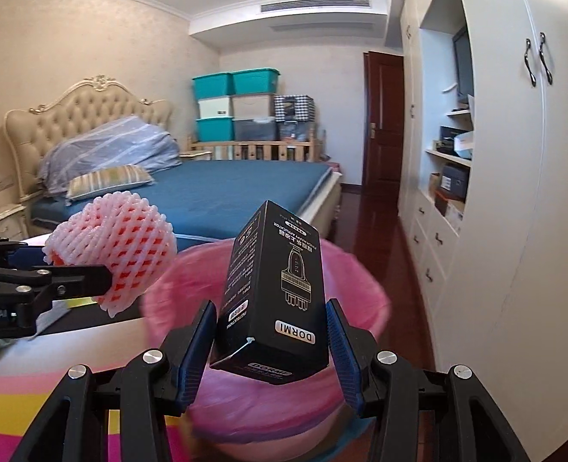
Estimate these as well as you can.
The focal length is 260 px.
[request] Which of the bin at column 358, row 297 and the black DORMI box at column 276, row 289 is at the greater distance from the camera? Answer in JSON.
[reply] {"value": "bin"}
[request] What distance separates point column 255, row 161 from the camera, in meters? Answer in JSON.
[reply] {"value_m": 2.127}
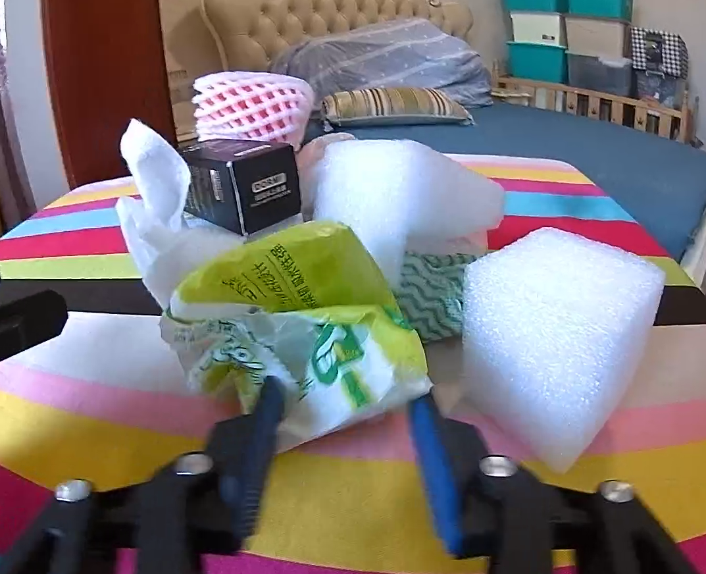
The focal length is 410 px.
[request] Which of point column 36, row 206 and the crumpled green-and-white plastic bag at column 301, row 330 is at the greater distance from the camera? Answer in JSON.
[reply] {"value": "point column 36, row 206"}
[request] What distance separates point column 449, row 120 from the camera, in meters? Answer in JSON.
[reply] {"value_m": 1.380}
